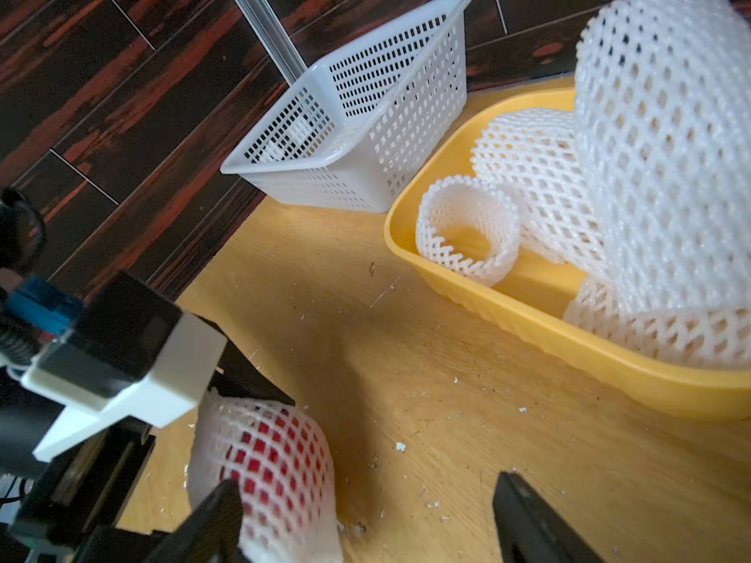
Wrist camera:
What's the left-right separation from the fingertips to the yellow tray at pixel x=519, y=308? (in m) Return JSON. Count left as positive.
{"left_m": -0.081}
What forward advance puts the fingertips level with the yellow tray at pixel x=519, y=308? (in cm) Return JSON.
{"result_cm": 9.6}
